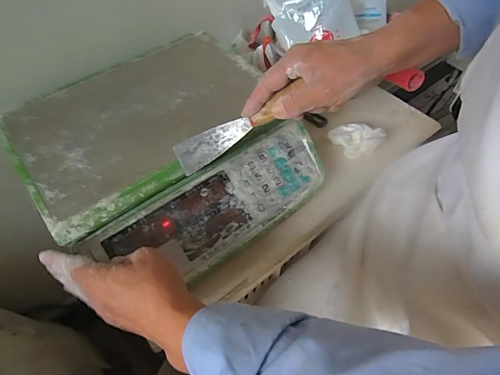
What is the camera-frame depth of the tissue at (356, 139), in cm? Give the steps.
Opposite edges: (327, 136), (386, 136)
True span across the view: about 9.0 cm
Span in the image = 386 - 327 = 59 px
Focal length: about 350 px
Depth = focal length * true span / span in the image = 350 * 9.0 / 59 = 53.4 cm
